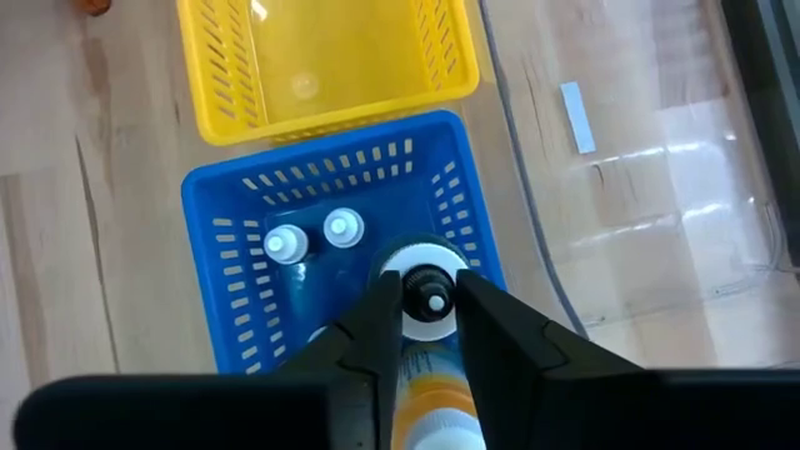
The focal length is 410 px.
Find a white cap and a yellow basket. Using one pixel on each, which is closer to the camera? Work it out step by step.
White cap: at (343, 225), depth: about 17.1 cm
Yellow basket: at (313, 68), depth: about 21.7 cm
Comparison: 17.1 < 21.7
Answer: white cap
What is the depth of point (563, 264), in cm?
21.3
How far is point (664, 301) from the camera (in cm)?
21.2
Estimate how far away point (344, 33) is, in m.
0.218
